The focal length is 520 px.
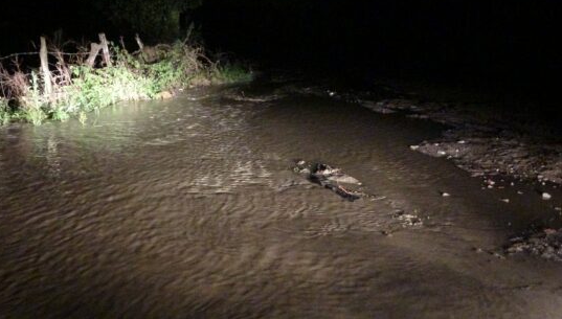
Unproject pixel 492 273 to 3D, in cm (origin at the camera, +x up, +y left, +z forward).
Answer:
(-102, -189, 470)

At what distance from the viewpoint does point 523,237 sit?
212 inches

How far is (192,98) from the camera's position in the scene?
12460mm

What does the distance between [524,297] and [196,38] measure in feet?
44.2

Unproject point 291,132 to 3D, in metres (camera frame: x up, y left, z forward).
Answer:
(0.50, -0.19, 9.45)

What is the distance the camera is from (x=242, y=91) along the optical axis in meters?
13.5

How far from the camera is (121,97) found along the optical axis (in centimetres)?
1178

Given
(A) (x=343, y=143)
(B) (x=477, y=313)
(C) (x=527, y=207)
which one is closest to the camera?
(B) (x=477, y=313)

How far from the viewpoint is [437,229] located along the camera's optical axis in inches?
221

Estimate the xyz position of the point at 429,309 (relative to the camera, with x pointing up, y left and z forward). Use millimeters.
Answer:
(-1195, -1185, 4171)

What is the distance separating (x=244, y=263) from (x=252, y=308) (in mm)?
748

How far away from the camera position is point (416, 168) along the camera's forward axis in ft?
24.7

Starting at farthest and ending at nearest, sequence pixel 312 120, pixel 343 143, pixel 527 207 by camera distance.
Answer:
pixel 312 120
pixel 343 143
pixel 527 207

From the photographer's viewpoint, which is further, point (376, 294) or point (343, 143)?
point (343, 143)

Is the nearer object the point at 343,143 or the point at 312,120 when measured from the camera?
the point at 343,143

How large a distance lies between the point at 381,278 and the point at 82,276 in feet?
8.72

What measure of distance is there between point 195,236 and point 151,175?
2.05 m

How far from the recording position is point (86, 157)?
25.5 feet

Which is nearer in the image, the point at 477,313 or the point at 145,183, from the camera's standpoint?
the point at 477,313

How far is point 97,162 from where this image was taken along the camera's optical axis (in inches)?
297

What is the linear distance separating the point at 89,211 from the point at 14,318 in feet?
6.67

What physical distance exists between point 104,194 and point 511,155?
5.93 m

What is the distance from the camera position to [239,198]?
6362 millimetres
